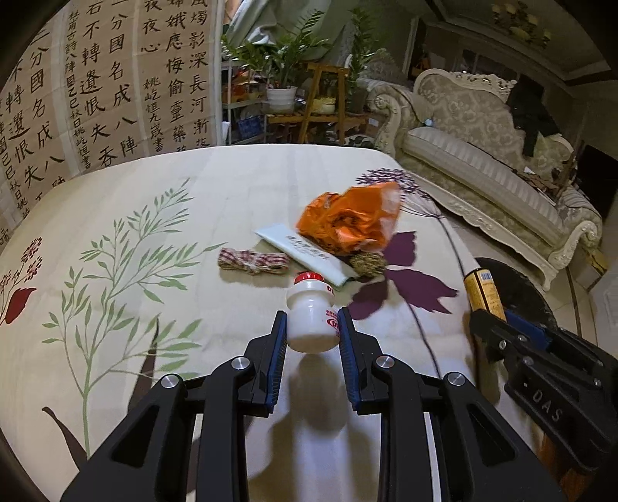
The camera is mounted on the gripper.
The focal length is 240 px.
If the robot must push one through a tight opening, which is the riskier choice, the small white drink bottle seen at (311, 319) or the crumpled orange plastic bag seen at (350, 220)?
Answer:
The crumpled orange plastic bag.
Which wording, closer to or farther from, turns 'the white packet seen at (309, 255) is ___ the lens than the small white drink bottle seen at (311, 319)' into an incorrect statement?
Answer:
Closer to.
